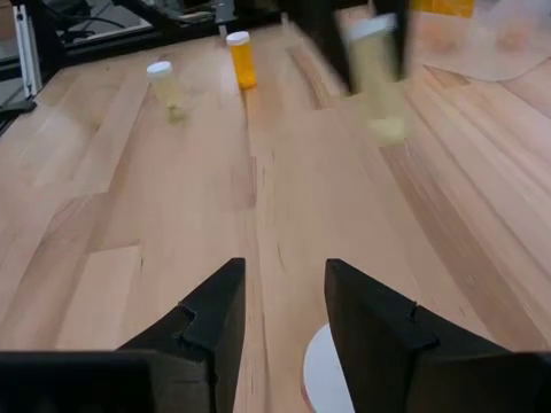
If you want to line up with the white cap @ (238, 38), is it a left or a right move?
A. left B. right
A.
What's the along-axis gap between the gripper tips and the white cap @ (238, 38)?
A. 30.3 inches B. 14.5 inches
B.
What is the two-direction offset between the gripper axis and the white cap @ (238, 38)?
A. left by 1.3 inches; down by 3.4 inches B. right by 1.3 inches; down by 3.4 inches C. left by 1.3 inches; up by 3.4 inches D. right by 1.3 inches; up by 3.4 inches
C.
